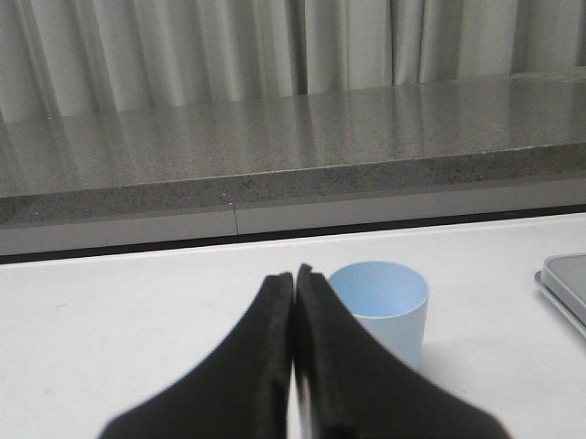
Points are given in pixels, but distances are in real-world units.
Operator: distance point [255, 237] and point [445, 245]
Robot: The direct distance between point [255, 237] and point [445, 245] works out to 24.3 centimetres.
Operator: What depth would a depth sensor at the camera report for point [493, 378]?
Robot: In camera coordinates, point [493, 378] has a depth of 34.9 centimetres.
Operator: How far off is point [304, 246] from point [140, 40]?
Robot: Point [140, 40] and point [304, 246] are 82.1 centimetres apart.
